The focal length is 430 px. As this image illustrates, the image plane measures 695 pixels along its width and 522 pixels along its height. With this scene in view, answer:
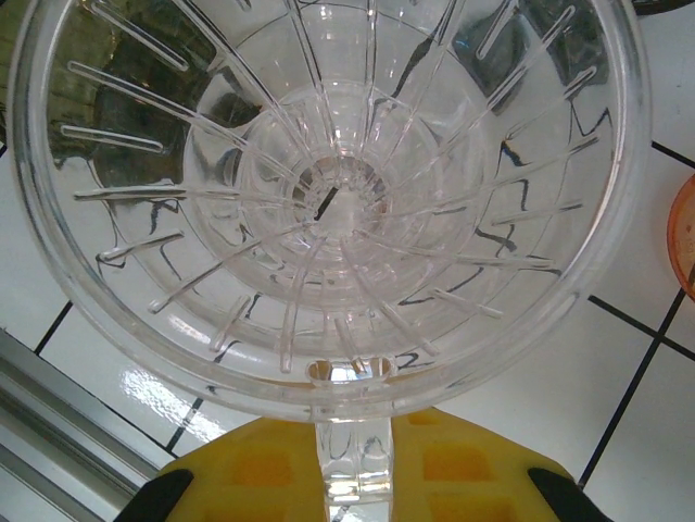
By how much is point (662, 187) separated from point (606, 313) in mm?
82

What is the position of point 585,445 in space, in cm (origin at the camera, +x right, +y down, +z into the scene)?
(12.8, 9.6, 22.7)

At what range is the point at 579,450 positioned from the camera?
0.227m

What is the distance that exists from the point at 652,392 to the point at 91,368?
316mm

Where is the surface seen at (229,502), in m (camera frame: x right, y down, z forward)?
(-0.016, 0.033, 0.059)

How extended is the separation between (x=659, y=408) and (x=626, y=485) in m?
0.045

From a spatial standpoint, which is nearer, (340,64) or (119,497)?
(340,64)

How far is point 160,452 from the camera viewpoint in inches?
9.35

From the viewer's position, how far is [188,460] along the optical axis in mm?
67

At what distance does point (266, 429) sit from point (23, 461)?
248 millimetres

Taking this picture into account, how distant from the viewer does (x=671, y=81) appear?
0.256 meters

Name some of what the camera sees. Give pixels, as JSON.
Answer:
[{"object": "clear dripper", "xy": [326, 196]}]

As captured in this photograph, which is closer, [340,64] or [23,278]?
[340,64]

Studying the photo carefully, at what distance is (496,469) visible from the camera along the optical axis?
0.067m

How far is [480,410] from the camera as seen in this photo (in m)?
0.233

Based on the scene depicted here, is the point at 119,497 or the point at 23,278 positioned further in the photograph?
the point at 23,278

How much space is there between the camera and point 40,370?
248 mm

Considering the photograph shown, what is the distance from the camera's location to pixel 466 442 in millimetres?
71
